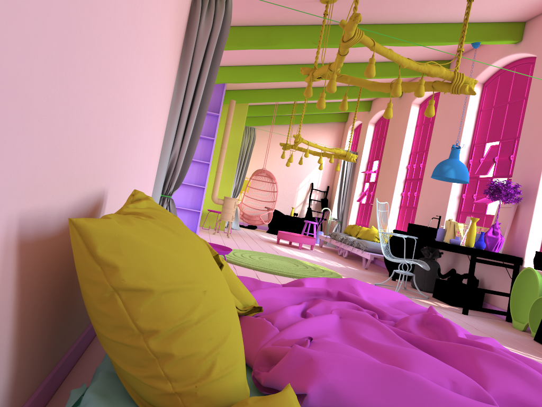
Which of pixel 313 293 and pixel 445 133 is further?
pixel 445 133

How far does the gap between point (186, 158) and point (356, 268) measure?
16.6ft

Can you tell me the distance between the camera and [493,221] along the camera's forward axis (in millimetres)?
6493

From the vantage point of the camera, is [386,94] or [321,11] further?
[386,94]

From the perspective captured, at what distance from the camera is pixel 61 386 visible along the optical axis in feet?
6.18

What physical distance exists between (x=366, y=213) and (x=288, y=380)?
10.9m

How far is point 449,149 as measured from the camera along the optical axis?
8.18 meters

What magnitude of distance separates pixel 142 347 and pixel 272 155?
44.4 ft

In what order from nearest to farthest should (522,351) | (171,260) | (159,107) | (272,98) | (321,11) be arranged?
1. (171,260)
2. (159,107)
3. (522,351)
4. (321,11)
5. (272,98)

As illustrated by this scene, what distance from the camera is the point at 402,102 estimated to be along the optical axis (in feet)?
35.0

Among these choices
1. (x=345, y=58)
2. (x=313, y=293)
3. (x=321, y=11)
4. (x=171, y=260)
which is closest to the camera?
(x=171, y=260)

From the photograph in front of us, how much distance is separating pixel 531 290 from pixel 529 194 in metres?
1.25

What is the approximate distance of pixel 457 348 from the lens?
1.98 metres

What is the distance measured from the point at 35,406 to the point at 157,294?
74 centimetres

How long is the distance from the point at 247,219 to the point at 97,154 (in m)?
8.78

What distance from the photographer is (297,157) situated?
1473cm

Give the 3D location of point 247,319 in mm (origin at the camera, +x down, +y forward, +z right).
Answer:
(495, 2096, -103)

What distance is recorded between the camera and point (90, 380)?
6.53ft

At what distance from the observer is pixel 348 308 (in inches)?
99.6

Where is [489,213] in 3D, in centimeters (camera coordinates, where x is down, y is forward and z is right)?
(13, 1368, 636)

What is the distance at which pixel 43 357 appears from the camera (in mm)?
1605

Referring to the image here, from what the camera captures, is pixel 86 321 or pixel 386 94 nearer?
pixel 86 321

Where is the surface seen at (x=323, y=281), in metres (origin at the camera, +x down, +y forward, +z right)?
(0.46, 2.99, 0.34)
